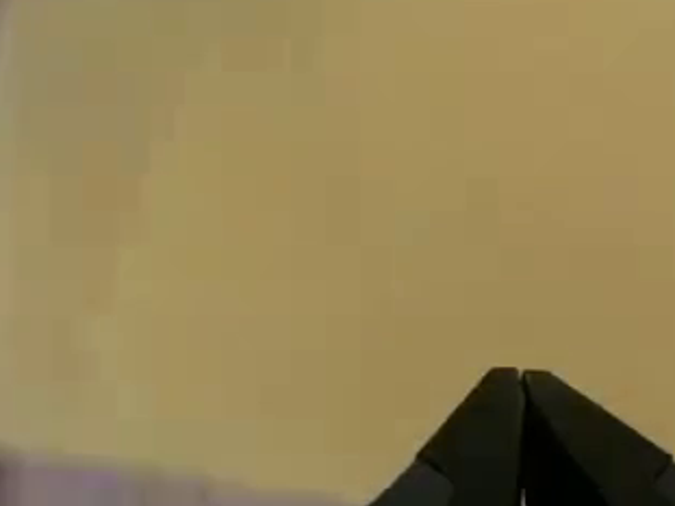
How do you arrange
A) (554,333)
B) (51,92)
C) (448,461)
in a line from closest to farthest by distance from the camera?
1. (448,461)
2. (554,333)
3. (51,92)

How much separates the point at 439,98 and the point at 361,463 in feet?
0.28

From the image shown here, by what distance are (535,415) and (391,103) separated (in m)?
0.10

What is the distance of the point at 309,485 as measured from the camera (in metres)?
0.15

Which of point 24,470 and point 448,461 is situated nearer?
point 448,461

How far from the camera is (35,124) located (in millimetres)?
188

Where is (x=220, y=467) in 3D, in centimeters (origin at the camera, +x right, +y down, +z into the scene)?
(-2.5, 4.7, 15.8)

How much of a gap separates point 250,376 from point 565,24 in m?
0.11

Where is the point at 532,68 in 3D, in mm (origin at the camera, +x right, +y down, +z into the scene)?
(45, -43, 161)

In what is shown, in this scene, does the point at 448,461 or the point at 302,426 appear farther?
the point at 302,426

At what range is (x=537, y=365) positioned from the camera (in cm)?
14.6

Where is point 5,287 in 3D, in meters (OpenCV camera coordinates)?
(-0.076, 0.009, 0.180)

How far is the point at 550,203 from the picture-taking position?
6.02 inches

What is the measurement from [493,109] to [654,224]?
45mm

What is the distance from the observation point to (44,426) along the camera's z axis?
0.17 metres

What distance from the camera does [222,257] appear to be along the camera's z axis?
16.8 cm

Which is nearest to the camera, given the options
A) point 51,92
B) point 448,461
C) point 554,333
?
point 448,461

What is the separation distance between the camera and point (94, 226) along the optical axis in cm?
17.8

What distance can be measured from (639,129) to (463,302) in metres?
0.06

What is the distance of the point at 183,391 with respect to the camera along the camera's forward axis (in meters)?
0.16

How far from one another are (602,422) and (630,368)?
2.78 inches

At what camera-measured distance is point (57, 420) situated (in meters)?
0.17
